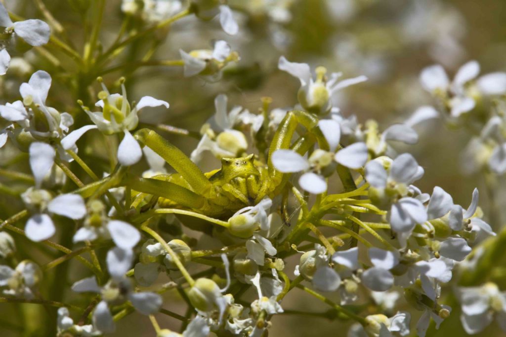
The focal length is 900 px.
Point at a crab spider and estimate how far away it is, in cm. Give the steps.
Position in the image: (222, 181)
Edge pixels: (84, 195), (327, 148)
Apparent span = √((327 − 84)² + (195 − 148)²) = 248 px
Real span ≈ 1.3 cm
Depth = focal length × real span ÷ apparent span = 900 × 1.3 ÷ 248 = 4.7 cm
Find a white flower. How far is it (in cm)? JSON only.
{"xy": [116, 122], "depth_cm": 4.7}
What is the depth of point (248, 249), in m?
0.047
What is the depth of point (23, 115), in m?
0.047
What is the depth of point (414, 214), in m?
0.045
